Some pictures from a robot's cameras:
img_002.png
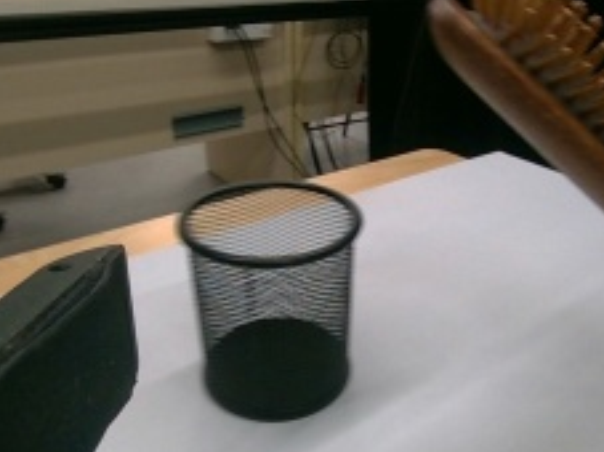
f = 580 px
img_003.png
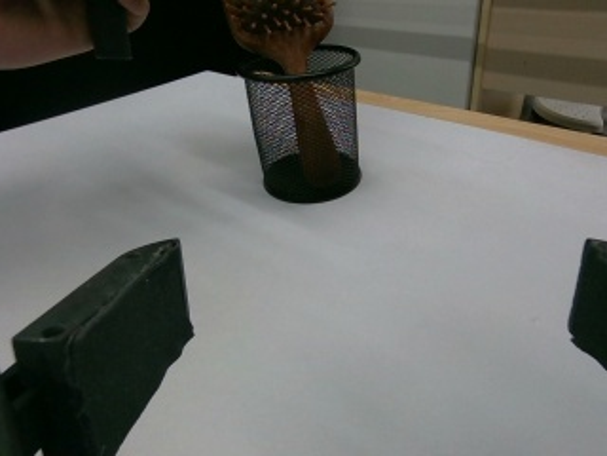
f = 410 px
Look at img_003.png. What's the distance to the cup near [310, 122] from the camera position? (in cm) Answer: About 29.1 cm.
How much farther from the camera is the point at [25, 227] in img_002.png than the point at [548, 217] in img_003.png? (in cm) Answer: 156.3 cm.
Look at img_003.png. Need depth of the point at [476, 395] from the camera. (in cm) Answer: About 17.9 cm.
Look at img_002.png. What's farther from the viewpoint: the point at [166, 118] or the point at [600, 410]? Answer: The point at [166, 118].
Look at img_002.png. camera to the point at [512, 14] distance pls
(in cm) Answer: About 18.8 cm.
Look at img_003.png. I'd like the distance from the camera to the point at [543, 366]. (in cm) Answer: About 18.6 cm.
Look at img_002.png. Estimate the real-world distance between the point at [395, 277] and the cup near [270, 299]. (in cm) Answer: About 17.9 cm.
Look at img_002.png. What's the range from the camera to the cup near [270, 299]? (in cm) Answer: About 25.8 cm.
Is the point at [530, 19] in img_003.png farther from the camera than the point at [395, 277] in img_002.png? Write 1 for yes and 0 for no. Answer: 1
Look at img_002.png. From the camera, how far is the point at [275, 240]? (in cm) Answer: About 31.3 cm.
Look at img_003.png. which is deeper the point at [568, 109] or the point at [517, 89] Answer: The point at [568, 109].
